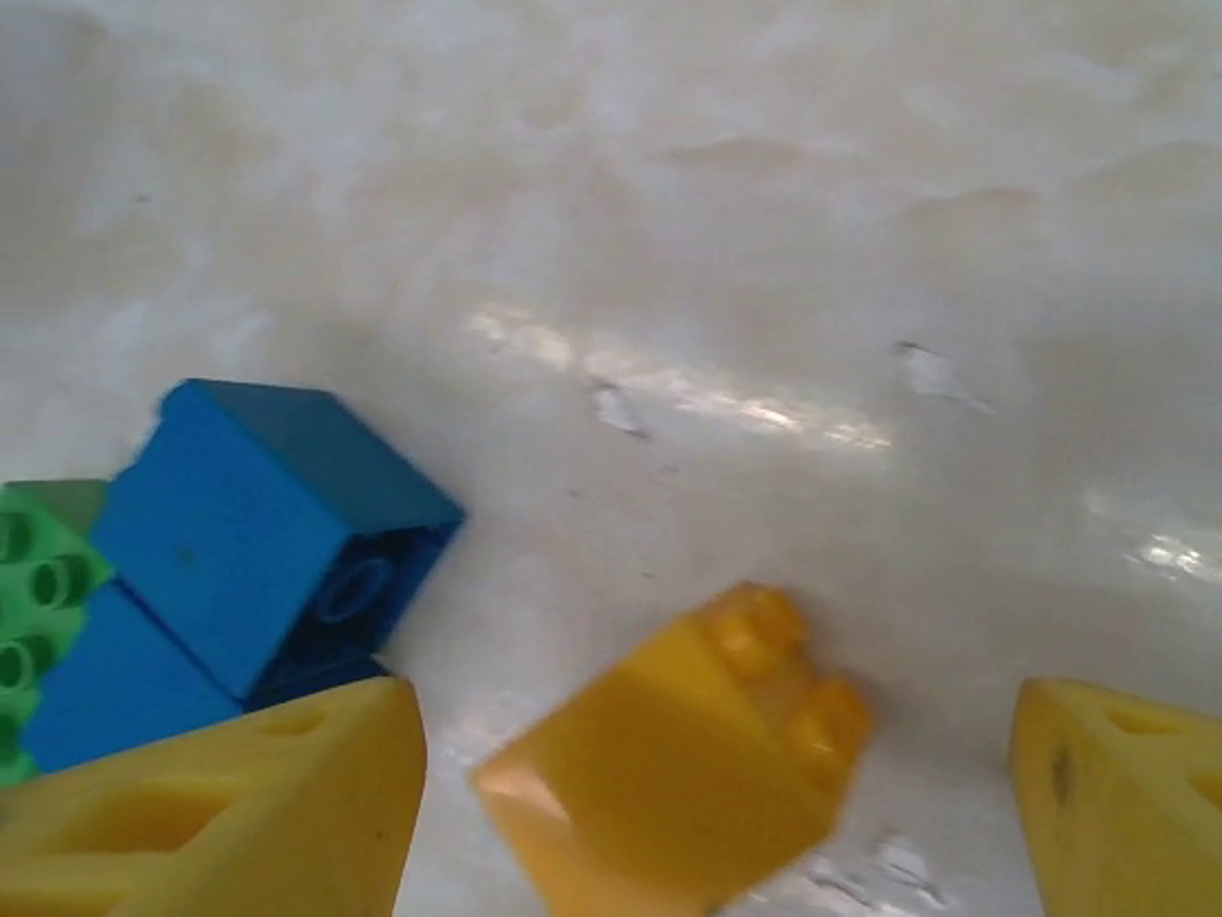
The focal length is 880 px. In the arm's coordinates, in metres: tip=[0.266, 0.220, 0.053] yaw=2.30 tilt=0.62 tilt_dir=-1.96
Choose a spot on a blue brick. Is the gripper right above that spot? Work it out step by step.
Blue brick: pixel (245, 561)
Going straight down, the gripper lands at: (754, 690)
Error right in the image ~ -0.076 m
Error up in the image ~ 0.014 m
Image right, in the arm's axes = (cos(yaw), sin(yaw)) = (cos(2.30), sin(2.30)) = (-0.666, 0.746)
Image up, in the arm's axes = (-sin(yaw), cos(yaw)) = (-0.746, -0.666)
Move = error right * image right + error up * image up = -0.076 * (-0.666, 0.746) + 0.014 * (-0.746, -0.666) = (0.040, -0.066) m
Target = tip + move = (0.266, 0.220) + (0.040, -0.066) = (0.306, 0.154) m
Length of the move = sqrt(0.040**2 + (-0.066)**2) = 0.077 m
Lined up (within 0.02 m)? 0.077 >= 0.02, so no
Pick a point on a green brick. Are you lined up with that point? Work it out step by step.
Green brick: pixel (34, 606)
Going straight down, the gripper lands at: (754, 690)
Error right in the image ~ -0.131 m
Error up in the image ~ 0.003 m
Image right, in the arm's axes = (cos(yaw), sin(yaw)) = (cos(2.30), sin(2.30)) = (-0.666, 0.746)
Image up, in the arm's axes = (-sin(yaw), cos(yaw)) = (-0.746, -0.666)
Move = error right * image right + error up * image up = -0.131 * (-0.666, 0.746) + 0.003 * (-0.746, -0.666) = (0.085, -0.100) m
Target = tip + move = (0.266, 0.220) + (0.085, -0.100) = (0.351, 0.120) m
Length of the move = sqrt(0.085**2 + (-0.100)**2) = 0.131 m
Lined up (within 0.02 m)? 0.131 >= 0.02, so no
